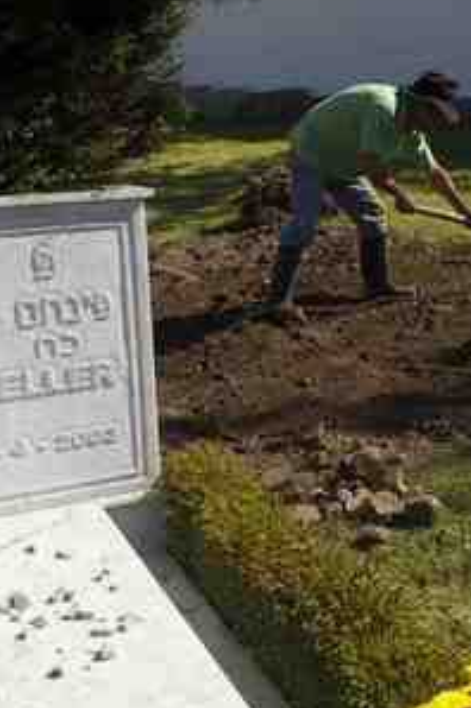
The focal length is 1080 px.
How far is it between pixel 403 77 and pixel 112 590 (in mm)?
20345

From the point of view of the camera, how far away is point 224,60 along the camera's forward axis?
96.0ft

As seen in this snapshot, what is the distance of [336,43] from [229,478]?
71.9 feet

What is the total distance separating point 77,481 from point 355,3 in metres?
21.2

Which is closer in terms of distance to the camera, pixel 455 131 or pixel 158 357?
pixel 158 357

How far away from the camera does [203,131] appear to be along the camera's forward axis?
20947mm

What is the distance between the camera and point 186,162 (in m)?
16.1

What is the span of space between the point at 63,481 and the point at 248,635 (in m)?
1.49

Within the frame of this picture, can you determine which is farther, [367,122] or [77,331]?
[367,122]

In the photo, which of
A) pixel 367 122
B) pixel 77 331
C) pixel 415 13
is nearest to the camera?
pixel 77 331

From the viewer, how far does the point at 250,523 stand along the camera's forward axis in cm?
397

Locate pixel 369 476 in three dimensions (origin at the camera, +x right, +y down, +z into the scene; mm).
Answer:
(600, 548, 4779)

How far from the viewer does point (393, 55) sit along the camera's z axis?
75.6 ft

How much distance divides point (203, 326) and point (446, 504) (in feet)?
10.3

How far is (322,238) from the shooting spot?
9.75 m

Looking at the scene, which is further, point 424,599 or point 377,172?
point 377,172

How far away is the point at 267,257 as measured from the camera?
910 cm

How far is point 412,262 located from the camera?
8.80 m

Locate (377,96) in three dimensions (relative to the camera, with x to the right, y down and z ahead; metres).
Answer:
(0.89, -1.61, 6.90)

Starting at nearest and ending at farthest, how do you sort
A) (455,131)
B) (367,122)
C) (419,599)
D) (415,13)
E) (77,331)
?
(419,599) < (77,331) < (367,122) < (455,131) < (415,13)

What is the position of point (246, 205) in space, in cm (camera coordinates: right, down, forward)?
(11, -143, 1064)

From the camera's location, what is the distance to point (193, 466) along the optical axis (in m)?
4.55

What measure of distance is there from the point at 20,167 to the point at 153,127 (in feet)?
2.36
